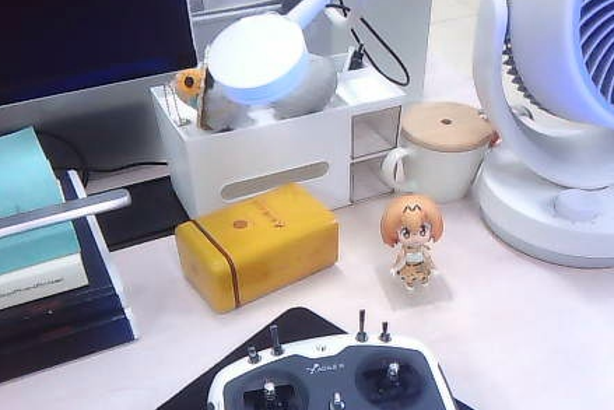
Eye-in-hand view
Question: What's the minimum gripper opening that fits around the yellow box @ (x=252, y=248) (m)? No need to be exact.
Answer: 0.09 m

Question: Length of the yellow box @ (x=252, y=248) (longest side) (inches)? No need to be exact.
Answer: 6 in

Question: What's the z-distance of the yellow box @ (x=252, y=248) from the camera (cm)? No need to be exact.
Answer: 57 cm

